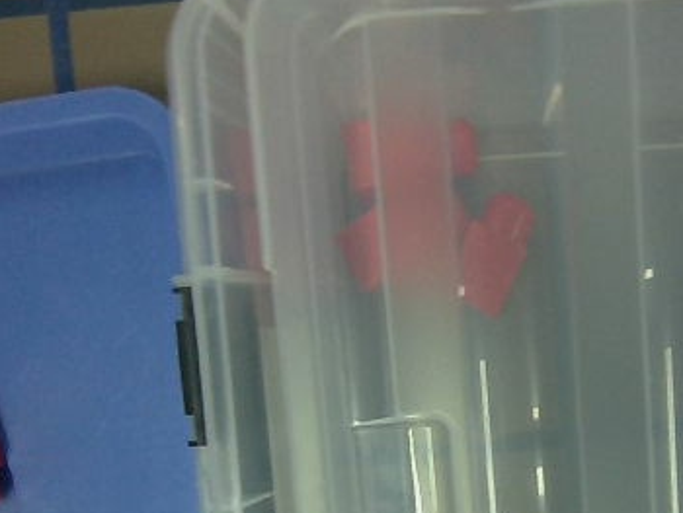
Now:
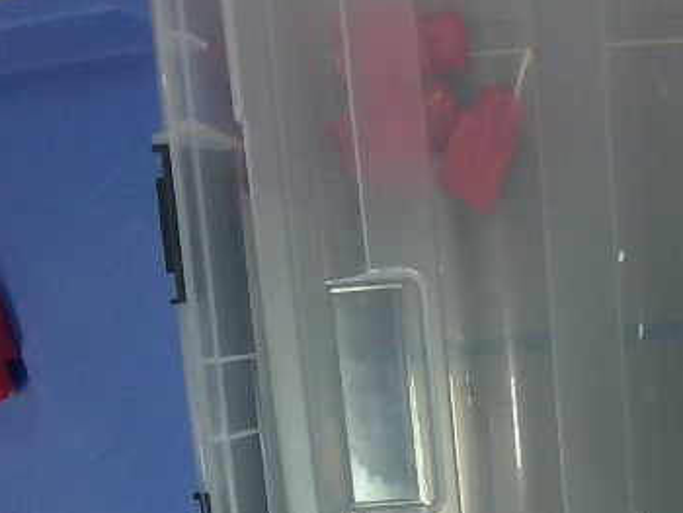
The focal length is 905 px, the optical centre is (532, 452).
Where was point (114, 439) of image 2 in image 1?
out of view
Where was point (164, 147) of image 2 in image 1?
[186, 290]
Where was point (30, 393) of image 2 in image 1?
[16, 501]
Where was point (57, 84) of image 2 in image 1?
[49, 190]
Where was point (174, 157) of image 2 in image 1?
[197, 302]
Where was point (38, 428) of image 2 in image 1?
out of view
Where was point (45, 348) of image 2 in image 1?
[33, 454]
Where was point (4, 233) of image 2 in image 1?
out of view
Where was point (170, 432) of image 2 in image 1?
out of view
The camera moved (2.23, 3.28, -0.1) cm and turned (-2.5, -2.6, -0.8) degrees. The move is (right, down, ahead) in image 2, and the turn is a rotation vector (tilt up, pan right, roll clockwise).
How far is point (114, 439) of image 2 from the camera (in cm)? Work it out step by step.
Match in image 1: out of view, so can't triangulate
Depth ≈ 49.1 cm
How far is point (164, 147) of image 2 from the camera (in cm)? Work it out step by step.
Match in image 1: (186, 290)
Lens distortion: small
Without the rotation = (186, 290) rotated by (2.5, 2.6, 0.8) degrees = (232, 247)
Disparity in y = 247 - 147 = 100 px
Pixels from centre = 247 - 452 = -205 px
Depth = (focal length * move down - pixels from centre * move ahead) / disparity = (905 * 3.28 - (-205) * (-0.1)) / 100 = (2968.4 - 20.5) / 100 = 2947.9 / 100 = 29.5 cm
